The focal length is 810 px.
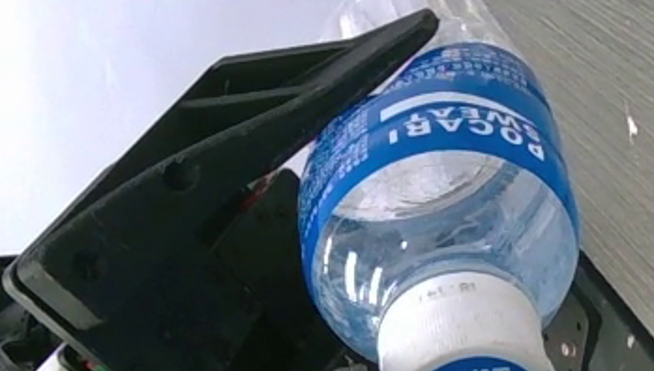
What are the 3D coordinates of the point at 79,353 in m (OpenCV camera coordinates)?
(-0.061, 0.043, 0.213)

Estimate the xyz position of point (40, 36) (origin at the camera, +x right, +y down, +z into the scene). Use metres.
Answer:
(-0.232, -0.120, 0.746)

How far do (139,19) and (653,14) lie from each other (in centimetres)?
48.2

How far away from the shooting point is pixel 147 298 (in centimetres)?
22.6

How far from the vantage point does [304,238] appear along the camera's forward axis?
19.5 centimetres

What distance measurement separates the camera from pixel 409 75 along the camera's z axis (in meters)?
0.210

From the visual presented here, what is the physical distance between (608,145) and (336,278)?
31.1cm

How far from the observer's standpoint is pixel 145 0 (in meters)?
0.745

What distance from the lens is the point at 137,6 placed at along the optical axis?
746 millimetres

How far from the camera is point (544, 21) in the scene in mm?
516

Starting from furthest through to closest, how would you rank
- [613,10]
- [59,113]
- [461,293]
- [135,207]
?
[59,113]
[613,10]
[135,207]
[461,293]

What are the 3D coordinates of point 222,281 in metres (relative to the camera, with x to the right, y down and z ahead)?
(-0.030, 0.029, 0.244)

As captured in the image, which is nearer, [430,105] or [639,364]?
[430,105]

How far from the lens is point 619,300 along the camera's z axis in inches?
18.23

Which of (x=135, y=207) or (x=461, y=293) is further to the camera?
(x=135, y=207)

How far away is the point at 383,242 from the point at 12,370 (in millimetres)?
154

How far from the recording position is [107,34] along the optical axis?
2.471ft

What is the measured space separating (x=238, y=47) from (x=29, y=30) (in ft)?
0.554

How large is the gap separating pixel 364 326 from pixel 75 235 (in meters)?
0.073

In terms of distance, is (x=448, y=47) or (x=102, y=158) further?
(x=102, y=158)

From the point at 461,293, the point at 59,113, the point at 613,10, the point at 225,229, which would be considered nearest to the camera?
the point at 461,293

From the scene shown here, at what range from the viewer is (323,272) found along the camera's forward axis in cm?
18.8

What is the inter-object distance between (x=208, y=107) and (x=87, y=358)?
8.0 cm
